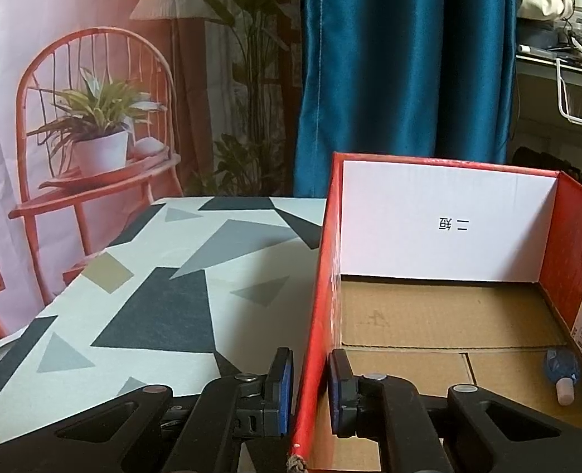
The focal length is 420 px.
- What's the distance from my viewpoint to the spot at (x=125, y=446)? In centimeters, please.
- About 7 cm
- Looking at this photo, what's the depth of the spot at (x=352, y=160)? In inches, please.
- About 14 in
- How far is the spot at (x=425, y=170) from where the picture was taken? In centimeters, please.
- About 36 cm
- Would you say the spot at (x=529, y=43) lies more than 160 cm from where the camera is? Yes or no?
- No
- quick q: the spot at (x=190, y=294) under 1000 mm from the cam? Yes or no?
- Yes
